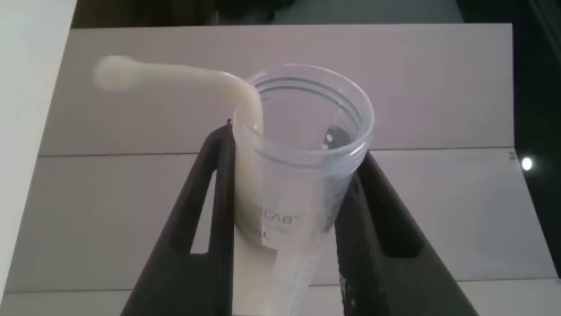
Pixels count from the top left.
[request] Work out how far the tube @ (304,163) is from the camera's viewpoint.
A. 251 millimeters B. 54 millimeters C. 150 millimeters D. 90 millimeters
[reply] D. 90 millimeters
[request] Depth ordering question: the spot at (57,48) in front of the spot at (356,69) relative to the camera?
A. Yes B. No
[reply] A. Yes
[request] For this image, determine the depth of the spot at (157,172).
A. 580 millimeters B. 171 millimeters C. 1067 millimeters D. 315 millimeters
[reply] C. 1067 millimeters
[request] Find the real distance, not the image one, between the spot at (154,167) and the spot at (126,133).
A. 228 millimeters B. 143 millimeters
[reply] B. 143 millimeters
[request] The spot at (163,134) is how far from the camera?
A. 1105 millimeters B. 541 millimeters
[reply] A. 1105 millimeters
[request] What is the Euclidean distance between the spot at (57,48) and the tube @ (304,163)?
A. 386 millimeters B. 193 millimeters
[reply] A. 386 millimeters
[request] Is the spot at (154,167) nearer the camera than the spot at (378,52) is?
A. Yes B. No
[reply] A. Yes
